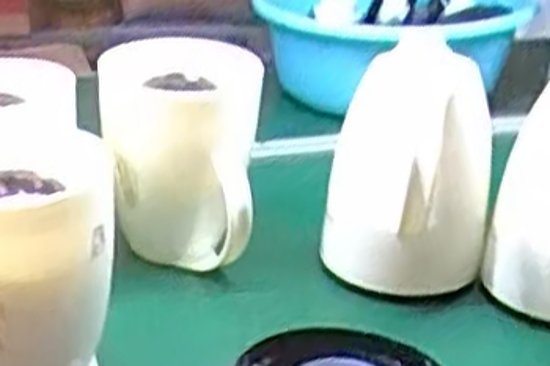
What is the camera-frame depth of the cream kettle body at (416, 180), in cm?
89.5
